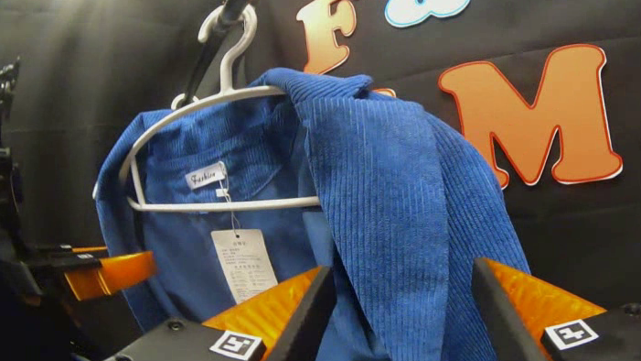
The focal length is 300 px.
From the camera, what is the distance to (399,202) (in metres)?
0.169

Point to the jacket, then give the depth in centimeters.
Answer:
[391,216], 16.9 centimeters

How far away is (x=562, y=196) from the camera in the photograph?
17.02 inches

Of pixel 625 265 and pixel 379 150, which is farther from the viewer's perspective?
pixel 625 265

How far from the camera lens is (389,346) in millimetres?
165

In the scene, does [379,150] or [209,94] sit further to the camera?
[209,94]

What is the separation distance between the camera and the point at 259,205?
24.5 centimetres

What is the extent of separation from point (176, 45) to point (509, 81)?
1.222 metres

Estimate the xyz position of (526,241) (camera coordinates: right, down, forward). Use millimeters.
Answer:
(415, 165, 494)

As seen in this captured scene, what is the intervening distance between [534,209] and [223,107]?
0.580 metres

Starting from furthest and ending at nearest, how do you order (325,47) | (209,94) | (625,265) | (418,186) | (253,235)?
(209,94)
(325,47)
(625,265)
(253,235)
(418,186)

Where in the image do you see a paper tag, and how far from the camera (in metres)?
(242, 263), 0.264 metres

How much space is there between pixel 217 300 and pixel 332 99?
0.271 meters

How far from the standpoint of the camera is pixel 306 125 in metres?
0.189

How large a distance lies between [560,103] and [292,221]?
1.799 ft

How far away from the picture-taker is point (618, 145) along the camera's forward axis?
13.23 inches

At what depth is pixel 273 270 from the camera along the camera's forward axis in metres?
0.265

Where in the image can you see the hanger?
(218, 97)

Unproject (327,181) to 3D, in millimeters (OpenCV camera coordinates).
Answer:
(4, 1, 185)

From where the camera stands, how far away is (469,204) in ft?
0.575
